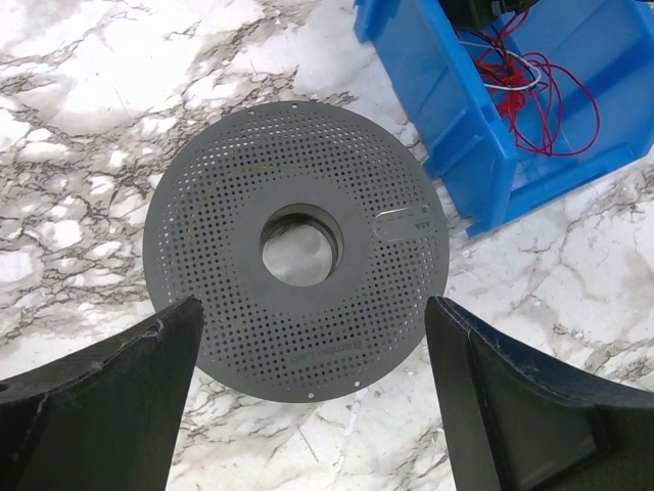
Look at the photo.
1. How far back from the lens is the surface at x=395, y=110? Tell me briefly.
I'd say 38.6 centimetres.
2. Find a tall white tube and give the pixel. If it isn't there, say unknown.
unknown
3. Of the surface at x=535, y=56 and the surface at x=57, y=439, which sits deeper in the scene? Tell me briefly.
The farther one is the surface at x=535, y=56.
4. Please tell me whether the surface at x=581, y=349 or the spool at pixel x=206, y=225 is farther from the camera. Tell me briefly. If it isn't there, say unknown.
I'd go with the surface at x=581, y=349.
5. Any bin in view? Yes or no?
Yes.
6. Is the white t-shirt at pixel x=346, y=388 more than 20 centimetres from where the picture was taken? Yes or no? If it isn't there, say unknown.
unknown
